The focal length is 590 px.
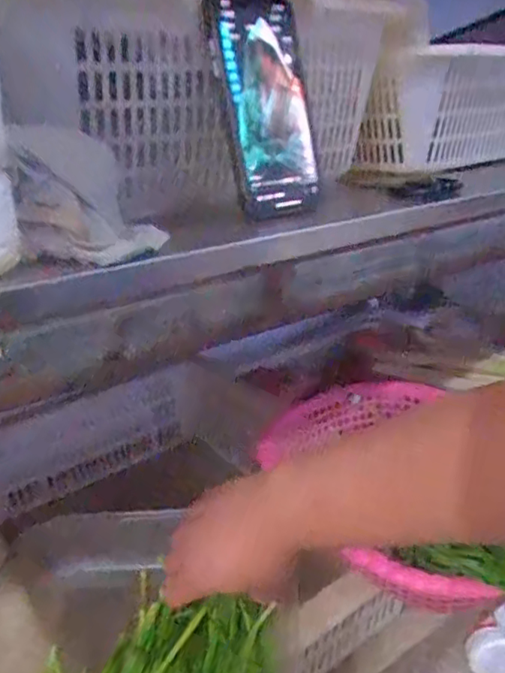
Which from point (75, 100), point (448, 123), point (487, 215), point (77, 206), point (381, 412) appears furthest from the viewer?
point (381, 412)

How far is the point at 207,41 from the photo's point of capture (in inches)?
15.83

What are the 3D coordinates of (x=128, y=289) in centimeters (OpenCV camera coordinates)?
(-7.3, -2.8, 34.5)

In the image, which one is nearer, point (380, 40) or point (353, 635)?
point (380, 40)

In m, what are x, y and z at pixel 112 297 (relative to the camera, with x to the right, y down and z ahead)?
(-0.081, -0.023, 0.341)

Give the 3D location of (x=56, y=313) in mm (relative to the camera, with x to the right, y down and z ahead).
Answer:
(-108, -13, 325)

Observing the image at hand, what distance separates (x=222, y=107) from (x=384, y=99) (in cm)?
23.5

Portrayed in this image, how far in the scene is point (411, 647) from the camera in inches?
26.70

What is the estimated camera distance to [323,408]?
0.70 meters

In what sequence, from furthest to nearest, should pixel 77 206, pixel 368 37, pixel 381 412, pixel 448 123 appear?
pixel 381 412
pixel 448 123
pixel 368 37
pixel 77 206

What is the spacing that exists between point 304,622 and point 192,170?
1.264ft

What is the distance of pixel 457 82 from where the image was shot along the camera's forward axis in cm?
54.9

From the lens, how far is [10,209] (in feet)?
0.99

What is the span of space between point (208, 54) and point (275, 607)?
43.5 centimetres

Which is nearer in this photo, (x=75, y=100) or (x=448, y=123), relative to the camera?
(x=75, y=100)

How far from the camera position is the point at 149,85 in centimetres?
40.2

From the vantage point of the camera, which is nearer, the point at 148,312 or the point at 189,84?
the point at 148,312

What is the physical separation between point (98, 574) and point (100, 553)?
0.02 m

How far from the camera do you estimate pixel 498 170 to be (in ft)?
2.43

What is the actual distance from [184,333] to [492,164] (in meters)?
0.53

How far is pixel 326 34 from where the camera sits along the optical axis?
457mm

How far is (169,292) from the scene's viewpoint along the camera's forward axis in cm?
35.8

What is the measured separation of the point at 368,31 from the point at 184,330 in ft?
0.99
